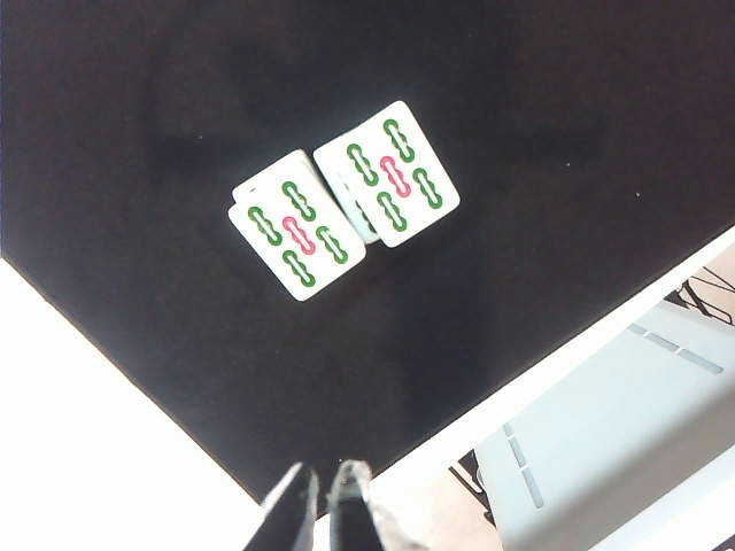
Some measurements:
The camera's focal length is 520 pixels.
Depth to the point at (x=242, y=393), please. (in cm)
25.8 cm.
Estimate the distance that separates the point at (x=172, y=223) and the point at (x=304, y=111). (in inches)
3.0 in.
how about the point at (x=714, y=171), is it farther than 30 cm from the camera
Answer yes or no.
No.
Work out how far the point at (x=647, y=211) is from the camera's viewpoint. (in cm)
25.0 cm.
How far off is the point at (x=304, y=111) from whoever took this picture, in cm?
22.4 cm.
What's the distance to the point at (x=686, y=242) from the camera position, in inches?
10.1 in.
